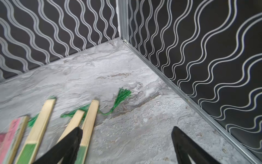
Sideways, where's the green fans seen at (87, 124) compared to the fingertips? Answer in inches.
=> 4.1 in to the left.
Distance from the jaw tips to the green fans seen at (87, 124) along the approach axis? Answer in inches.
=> Approx. 3.9 in.
